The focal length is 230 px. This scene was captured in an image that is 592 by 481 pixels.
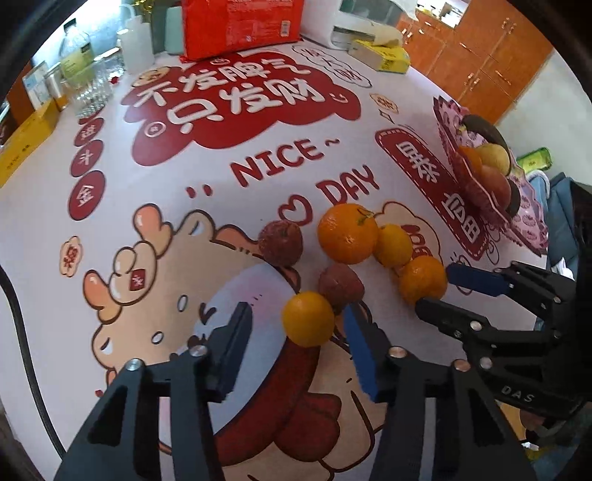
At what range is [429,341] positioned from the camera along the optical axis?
0.537 feet

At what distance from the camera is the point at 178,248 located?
0.156m

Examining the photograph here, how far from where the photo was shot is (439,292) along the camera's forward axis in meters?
0.147

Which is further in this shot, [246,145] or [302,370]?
[246,145]

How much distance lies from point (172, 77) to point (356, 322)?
418 millimetres

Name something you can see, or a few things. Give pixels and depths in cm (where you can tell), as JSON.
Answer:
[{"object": "black cable", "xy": [22, 351]}, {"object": "small orange", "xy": [308, 319], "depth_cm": 12.7}, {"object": "pink tray", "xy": [454, 122], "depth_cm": 26.0}]

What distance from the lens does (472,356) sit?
84mm

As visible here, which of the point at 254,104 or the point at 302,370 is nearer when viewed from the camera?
the point at 302,370

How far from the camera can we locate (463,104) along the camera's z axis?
112.8 cm

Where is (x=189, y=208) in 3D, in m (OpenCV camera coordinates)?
(-0.085, -0.035, 0.170)

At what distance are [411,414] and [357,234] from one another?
4.73 inches

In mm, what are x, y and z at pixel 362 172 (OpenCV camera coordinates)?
(70, -81, 219)

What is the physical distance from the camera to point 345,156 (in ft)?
0.733

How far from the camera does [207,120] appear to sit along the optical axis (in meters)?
0.213

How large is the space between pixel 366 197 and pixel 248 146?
0.125 m

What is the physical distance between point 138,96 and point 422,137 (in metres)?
0.443

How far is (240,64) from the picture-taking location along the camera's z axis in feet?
0.925

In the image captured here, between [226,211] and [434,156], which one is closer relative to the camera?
[226,211]
